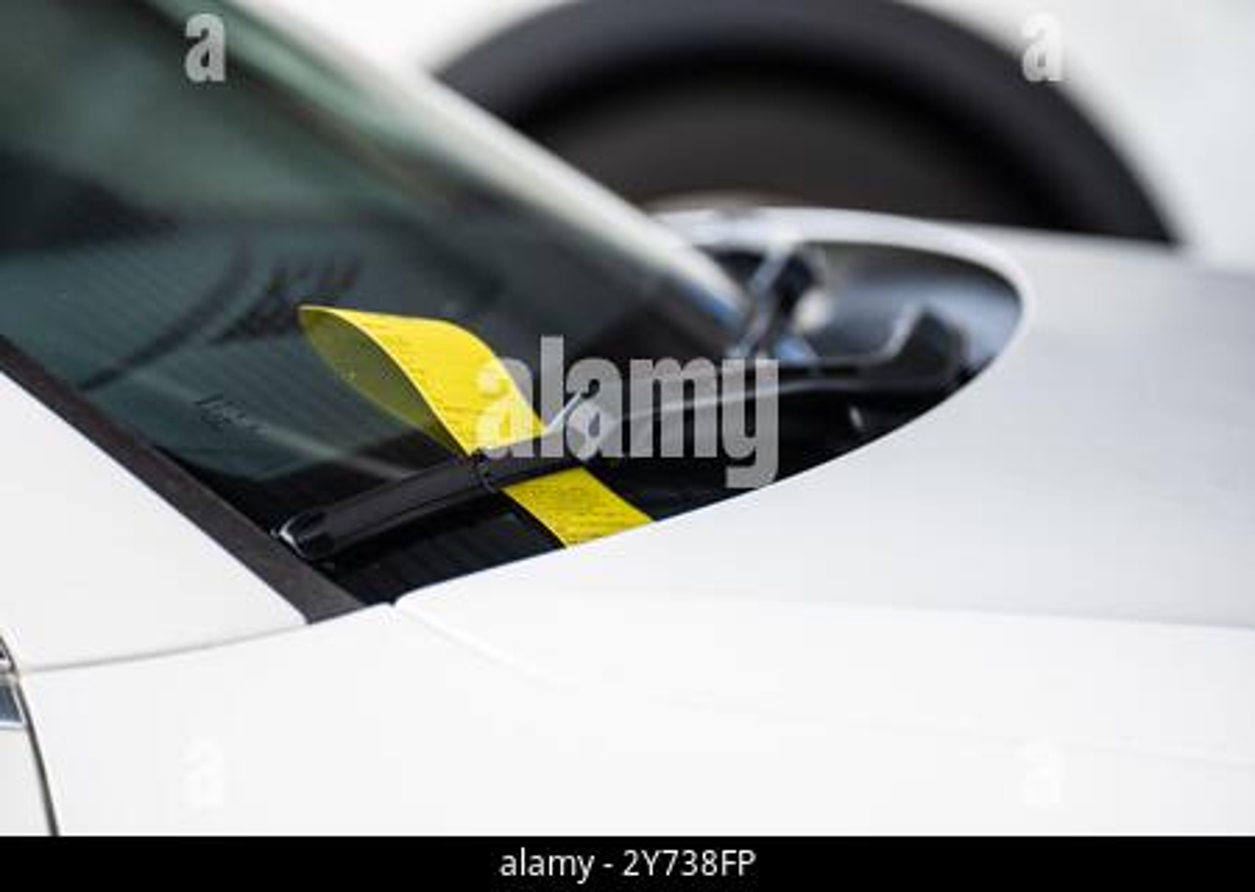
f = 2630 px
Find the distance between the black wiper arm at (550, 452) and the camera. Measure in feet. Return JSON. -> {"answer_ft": 4.2}
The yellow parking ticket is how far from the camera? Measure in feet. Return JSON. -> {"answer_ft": 4.2}
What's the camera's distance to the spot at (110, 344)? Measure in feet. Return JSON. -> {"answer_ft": 4.2}
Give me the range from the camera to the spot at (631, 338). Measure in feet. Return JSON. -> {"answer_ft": 5.0}
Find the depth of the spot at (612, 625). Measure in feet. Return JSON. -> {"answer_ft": 3.8}
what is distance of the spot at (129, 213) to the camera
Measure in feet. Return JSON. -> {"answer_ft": 4.6}
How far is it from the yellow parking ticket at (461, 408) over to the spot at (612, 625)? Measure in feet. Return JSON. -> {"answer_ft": 0.6}
